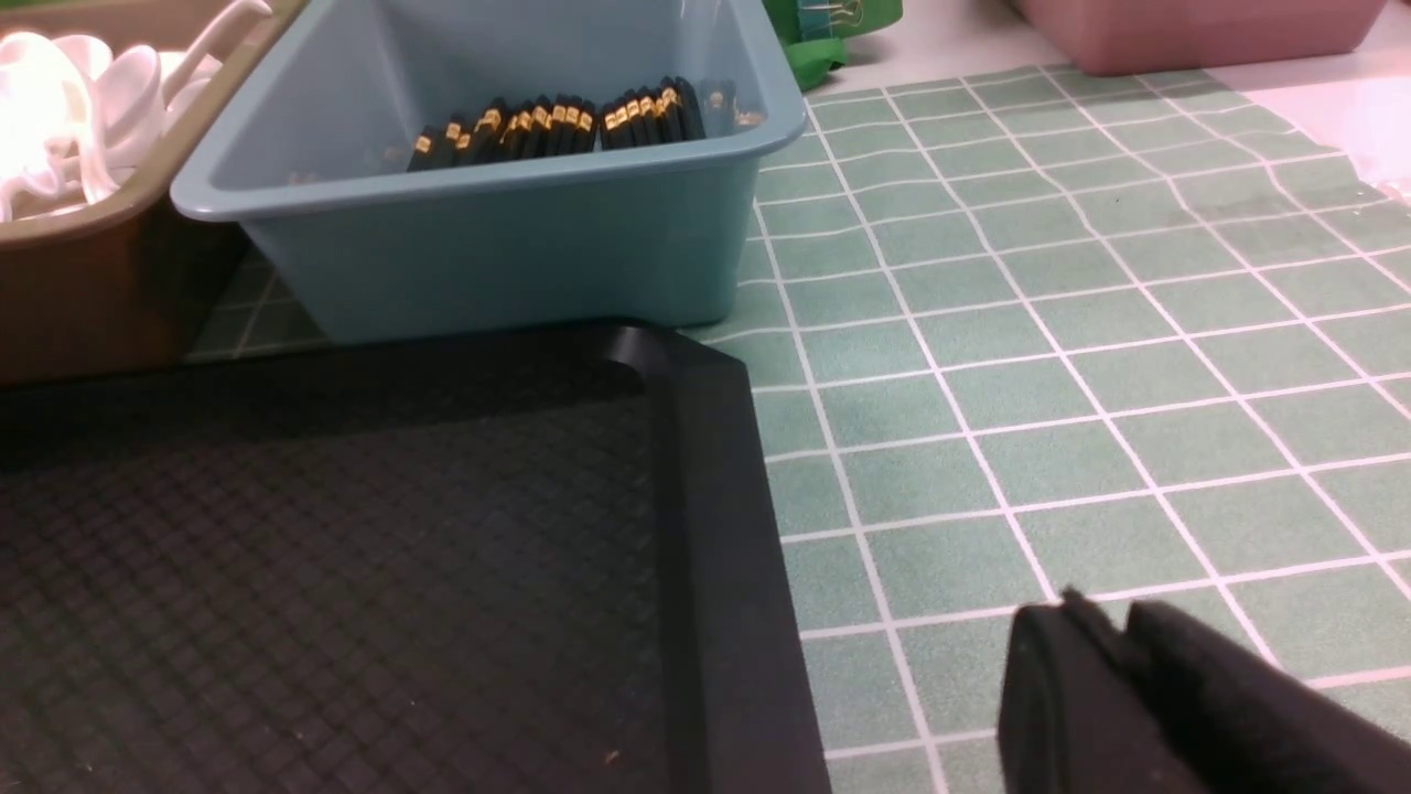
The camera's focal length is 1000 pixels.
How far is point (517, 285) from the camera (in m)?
0.389
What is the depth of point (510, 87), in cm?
60.0
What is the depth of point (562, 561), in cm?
31.0
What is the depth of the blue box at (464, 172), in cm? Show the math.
True size ≈ 20.8 cm
Endpoints: (180, 172), (756, 172)
Size in pixels = 756 - 180 = 576 px
Depth = focal length × true size / size in pixels = 1000 × 20.8 / 576 = 36.1 cm
